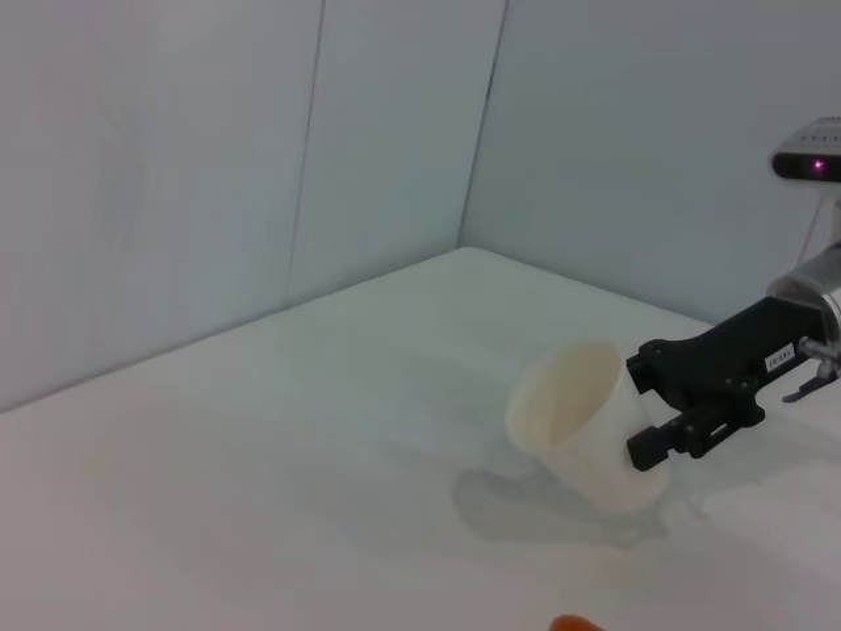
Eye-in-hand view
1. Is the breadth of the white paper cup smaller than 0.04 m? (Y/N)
N
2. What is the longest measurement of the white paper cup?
0.097 m
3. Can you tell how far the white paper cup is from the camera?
0.469 m
